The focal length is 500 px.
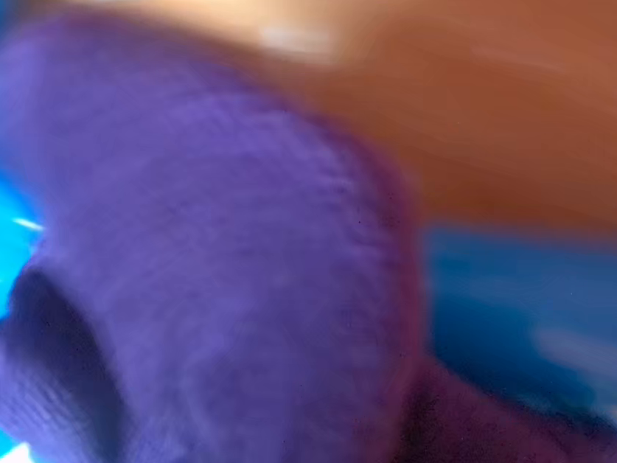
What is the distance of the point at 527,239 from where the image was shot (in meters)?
0.127

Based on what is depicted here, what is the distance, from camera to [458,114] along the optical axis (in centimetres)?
12.2

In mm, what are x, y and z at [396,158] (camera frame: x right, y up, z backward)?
(23, 19, -129)

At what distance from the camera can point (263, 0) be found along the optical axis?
0.410 ft

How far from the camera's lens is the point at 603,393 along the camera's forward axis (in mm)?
134

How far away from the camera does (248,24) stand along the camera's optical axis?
0.420ft

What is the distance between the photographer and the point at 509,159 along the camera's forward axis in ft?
0.400

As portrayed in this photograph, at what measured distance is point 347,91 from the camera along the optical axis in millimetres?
127

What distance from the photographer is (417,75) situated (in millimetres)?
121

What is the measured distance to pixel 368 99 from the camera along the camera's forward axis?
4.97 inches
